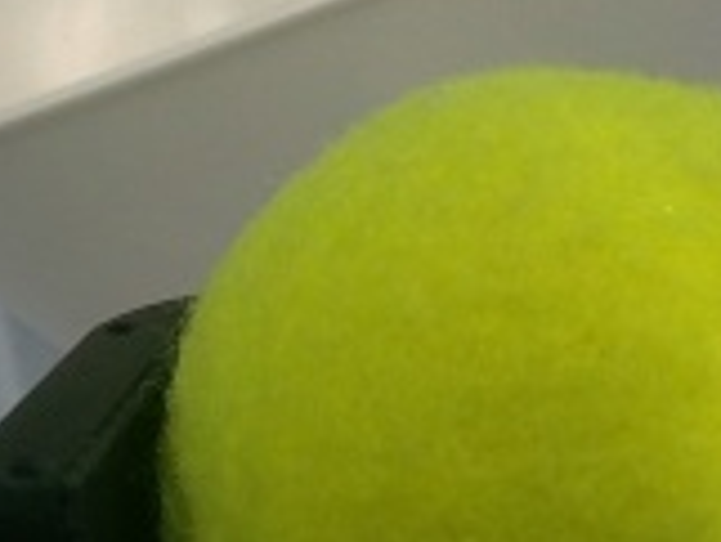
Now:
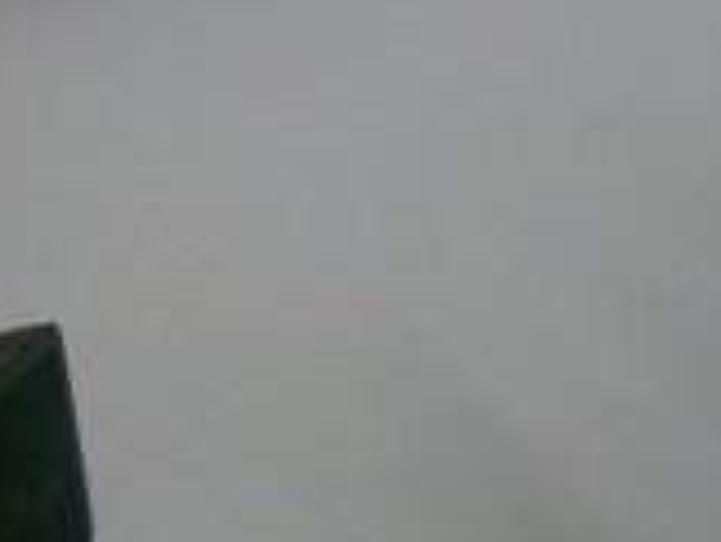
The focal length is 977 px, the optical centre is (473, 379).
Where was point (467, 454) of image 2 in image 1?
out of view
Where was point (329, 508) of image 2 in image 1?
out of view
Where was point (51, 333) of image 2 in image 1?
on the gripper
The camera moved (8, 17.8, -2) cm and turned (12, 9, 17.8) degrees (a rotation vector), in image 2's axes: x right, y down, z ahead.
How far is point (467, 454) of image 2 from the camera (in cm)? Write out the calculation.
Same point in image 1: out of view, so can't triangulate
Depth by eye: about 18.2 cm
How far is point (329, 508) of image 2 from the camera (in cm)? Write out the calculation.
Same point in image 1: out of view, so can't triangulate
Depth by eye: about 17.9 cm
